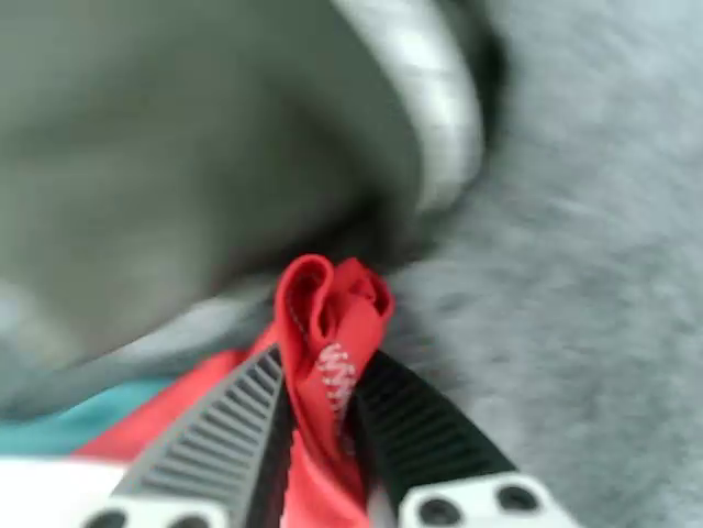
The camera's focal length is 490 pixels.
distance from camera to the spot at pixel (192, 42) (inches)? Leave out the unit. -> 5.3
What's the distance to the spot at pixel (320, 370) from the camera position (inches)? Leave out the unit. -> 4.1
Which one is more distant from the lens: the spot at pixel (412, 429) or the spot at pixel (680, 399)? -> spot at pixel (680, 399)
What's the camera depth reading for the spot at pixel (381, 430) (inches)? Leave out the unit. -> 3.8
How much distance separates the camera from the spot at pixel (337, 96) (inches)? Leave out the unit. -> 5.3
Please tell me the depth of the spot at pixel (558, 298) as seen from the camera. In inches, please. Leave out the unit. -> 5.9
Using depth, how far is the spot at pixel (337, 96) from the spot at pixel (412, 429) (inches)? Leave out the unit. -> 3.5
